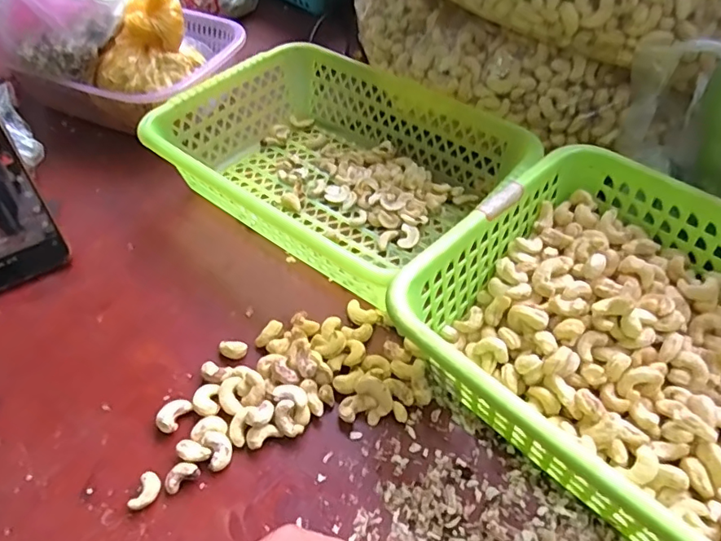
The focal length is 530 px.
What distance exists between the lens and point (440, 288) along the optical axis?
0.39 m

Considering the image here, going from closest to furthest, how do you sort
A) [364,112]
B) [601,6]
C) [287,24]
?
[601,6] < [364,112] < [287,24]

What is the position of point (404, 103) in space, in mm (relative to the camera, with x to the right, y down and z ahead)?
(47, -178, 562)

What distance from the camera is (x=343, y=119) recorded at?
2.025ft

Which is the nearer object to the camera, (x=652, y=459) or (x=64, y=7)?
(x=652, y=459)

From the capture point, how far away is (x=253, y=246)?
1.690ft

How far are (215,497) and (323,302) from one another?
18.4cm

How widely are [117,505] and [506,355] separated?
28.5 cm

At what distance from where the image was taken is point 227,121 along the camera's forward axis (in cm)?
57.8

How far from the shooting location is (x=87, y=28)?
0.56 meters

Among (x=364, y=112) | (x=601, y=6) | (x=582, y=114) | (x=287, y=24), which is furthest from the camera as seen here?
(x=287, y=24)

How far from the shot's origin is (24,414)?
379mm

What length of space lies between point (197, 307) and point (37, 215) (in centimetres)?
15.8

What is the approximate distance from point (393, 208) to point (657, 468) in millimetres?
304

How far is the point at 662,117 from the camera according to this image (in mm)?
497

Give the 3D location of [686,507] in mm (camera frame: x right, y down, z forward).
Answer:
(202, 147, 327)

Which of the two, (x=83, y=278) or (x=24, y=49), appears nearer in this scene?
(x=83, y=278)

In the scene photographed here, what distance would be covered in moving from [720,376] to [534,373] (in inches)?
5.21

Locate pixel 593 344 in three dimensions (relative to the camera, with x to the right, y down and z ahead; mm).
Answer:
(169, 53, 383)

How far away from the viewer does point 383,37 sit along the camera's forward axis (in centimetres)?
58.2

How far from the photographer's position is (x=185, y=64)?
583mm

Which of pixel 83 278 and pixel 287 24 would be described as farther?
pixel 287 24

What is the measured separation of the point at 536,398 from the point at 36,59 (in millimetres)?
600
